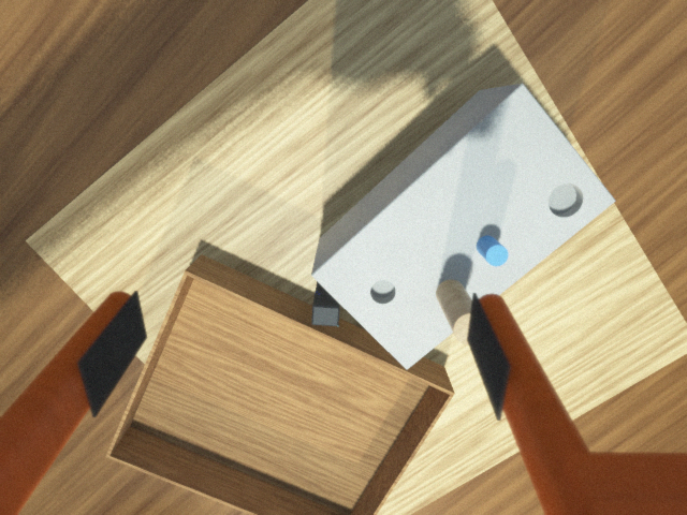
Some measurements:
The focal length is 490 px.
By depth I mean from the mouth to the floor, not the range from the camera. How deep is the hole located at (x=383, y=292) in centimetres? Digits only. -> 0.8
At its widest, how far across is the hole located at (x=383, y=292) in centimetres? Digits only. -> 1.2
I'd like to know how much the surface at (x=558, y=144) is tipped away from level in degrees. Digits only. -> 0
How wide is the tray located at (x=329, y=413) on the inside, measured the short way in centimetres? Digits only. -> 13.4
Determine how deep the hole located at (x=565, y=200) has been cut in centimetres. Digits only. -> 0.7
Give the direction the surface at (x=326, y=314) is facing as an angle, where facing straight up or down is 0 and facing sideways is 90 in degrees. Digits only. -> 0
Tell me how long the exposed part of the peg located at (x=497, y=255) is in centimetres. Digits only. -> 1.7
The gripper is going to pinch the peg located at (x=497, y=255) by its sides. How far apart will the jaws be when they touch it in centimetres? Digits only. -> 1.0
